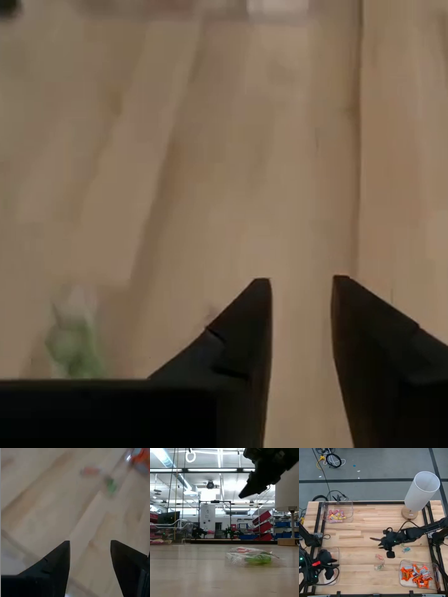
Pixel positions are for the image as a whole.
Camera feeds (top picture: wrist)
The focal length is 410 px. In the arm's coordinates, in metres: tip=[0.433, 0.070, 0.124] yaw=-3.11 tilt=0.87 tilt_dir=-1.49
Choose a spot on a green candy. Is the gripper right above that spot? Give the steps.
Green candy: pixel (76, 336)
Going straight down, the gripper lands at: (288, 374)
Gap right in the picture ≈ -0.122 m
Gap up in the picture ≈ 0.022 m
Picture right, in the arm's axes = (cos(yaw), sin(yaw)) = (cos(-3.11), sin(-3.11)) = (-1.000, -0.032)
Picture up, in the arm's axes = (-sin(yaw), cos(yaw)) = (0.032, -1.000)
Move = gap right × picture right + gap up × picture up = -0.122 × (-1.000, -0.032) + 0.022 × (0.032, -1.000) = (0.123, -0.018) m
New position = tip + move = (0.433, 0.070) + (0.123, -0.018) = (0.556, 0.052) m
Length of the move = √(0.123² + (-0.018)²) = 0.124 m
Lined up (within 0.02 m)? 0.124 ≥ 0.02, so no
